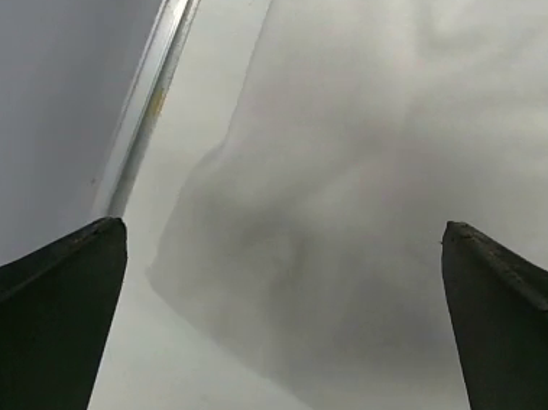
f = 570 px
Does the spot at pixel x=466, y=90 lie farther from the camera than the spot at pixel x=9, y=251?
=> no
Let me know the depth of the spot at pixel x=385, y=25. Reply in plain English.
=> I'd estimate 22.4 cm.
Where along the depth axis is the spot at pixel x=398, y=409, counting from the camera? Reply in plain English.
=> Approximately 24.6 cm.
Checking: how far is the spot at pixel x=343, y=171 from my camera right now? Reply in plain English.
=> 23.8 cm from the camera.
